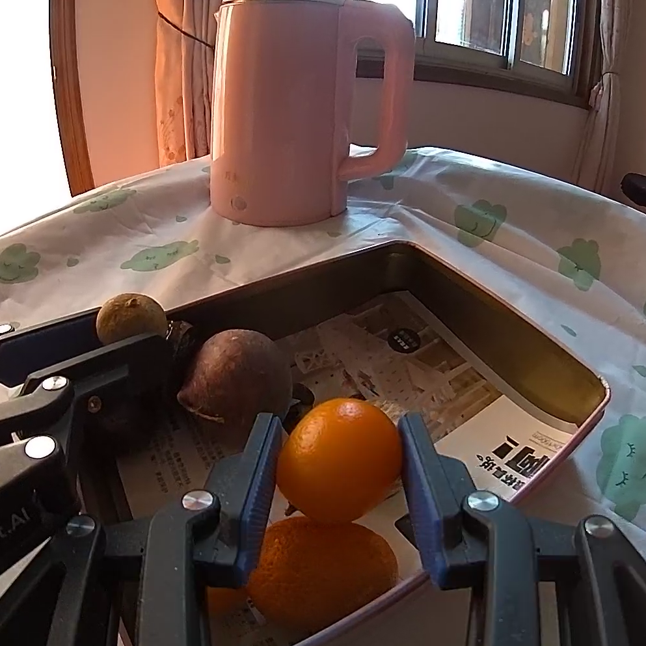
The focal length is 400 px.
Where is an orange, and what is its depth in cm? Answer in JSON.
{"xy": [339, 462], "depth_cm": 10.0}
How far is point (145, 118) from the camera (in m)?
0.797
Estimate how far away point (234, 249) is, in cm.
31.1
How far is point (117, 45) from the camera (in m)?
0.656
